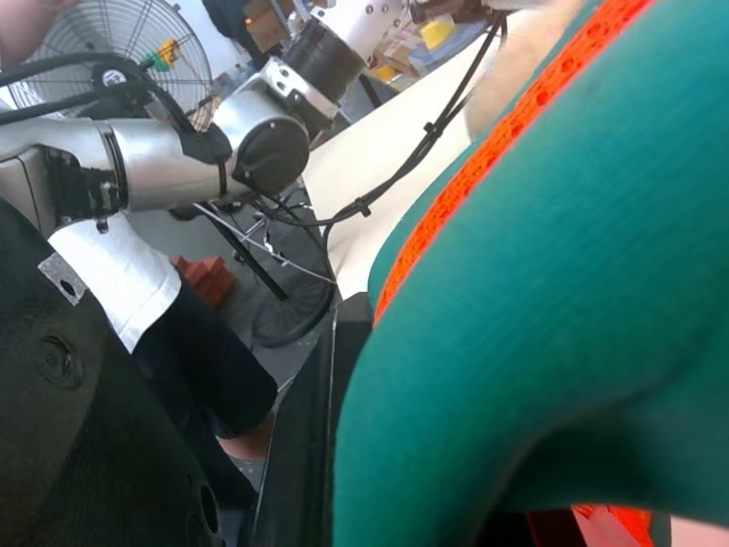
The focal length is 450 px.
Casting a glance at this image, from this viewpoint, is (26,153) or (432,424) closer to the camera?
(432,424)

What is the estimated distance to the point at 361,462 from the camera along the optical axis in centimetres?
5.5

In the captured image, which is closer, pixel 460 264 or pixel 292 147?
pixel 460 264

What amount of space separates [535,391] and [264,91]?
1.131ft

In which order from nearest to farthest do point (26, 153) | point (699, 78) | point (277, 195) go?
point (699, 78), point (26, 153), point (277, 195)

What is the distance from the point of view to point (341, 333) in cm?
7.7

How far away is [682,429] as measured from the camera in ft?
0.183

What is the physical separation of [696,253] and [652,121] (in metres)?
0.014

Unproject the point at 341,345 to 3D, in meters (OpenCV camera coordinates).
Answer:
(-0.003, 0.012, 0.074)

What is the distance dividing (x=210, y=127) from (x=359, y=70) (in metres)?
0.124

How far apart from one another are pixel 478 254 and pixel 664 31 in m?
0.029

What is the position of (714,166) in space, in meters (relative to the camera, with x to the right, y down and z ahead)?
(0.034, -0.010, 0.042)

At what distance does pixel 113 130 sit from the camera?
0.307 m

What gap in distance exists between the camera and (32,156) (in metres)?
0.262

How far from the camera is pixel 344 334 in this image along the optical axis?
0.251ft

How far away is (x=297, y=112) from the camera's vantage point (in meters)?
0.349

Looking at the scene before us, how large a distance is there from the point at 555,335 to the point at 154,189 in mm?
327

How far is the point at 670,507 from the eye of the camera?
63 millimetres

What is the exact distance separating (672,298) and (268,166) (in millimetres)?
332

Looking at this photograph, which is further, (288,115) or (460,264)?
(288,115)

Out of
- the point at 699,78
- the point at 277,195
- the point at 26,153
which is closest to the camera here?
the point at 699,78

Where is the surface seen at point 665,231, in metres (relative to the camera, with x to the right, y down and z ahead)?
(0.031, -0.004, 0.045)

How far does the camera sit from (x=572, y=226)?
0.150 ft
